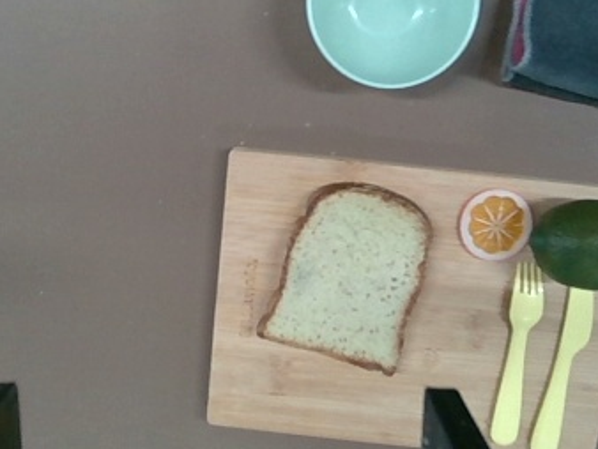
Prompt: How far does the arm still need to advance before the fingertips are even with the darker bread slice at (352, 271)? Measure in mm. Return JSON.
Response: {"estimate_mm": 359}

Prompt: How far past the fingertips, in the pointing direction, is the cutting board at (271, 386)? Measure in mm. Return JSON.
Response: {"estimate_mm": 395}

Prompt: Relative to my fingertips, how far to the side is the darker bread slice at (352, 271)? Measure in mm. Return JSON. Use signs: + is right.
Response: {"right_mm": 76}

